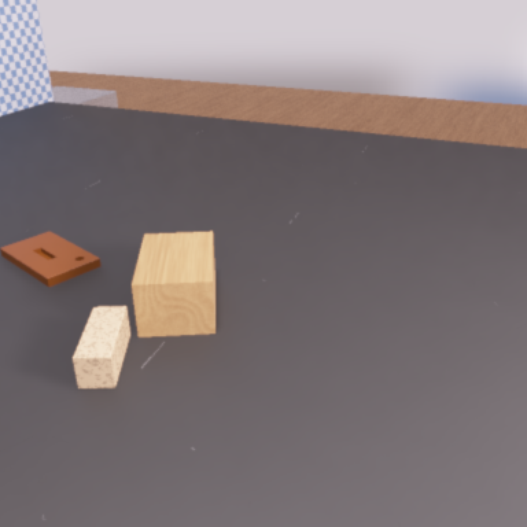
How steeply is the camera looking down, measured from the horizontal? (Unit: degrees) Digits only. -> 27
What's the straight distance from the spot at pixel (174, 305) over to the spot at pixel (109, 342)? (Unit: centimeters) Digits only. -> 6
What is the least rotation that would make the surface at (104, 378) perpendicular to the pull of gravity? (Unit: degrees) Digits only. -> 90
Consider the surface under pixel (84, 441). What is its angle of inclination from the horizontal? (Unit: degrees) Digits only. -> 0
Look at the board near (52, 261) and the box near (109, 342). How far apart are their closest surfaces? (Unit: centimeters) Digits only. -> 10
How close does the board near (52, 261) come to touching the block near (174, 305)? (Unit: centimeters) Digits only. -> 6
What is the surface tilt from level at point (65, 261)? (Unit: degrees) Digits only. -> 0
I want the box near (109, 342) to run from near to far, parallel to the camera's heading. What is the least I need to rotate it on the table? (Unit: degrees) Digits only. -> 2
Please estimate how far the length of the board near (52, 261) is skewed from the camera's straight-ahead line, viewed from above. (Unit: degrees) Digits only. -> 46
